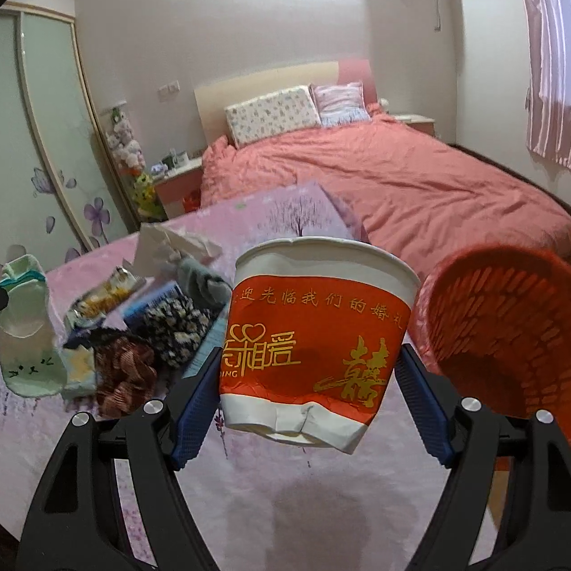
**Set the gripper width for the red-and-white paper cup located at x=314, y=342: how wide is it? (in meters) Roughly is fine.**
It measures about 0.07m.

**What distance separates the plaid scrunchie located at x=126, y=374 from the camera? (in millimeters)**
About 193mm.

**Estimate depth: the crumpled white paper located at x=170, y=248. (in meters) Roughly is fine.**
Approximately 0.31m.

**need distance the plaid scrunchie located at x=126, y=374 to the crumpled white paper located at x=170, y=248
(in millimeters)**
My estimate is 169mm.

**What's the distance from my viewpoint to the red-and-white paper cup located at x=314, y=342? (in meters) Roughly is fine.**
Roughly 0.09m.

